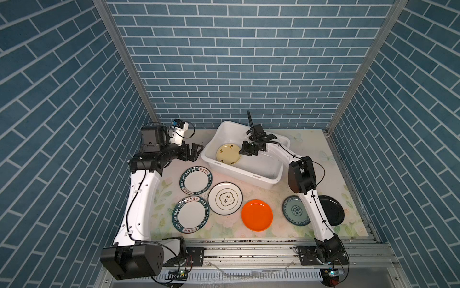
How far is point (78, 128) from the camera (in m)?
0.61
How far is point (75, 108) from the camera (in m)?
0.61
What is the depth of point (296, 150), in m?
1.15
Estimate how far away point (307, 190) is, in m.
0.69
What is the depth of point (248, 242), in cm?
81.7
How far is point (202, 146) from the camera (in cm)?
70.9
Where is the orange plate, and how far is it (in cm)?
(257, 215), 85.2 cm
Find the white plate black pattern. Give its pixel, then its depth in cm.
(225, 198), 91.6 cm
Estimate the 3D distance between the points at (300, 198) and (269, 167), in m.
0.37
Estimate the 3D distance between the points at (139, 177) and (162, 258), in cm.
21.9
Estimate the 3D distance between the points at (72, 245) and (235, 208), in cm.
60.9
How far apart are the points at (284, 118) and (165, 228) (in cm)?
94.6
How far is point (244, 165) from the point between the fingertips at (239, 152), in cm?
8.4
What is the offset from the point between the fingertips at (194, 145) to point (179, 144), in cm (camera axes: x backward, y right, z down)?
10.1, -2.8, 0.0
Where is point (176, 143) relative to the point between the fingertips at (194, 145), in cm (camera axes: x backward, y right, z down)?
10.0, -3.7, -0.3
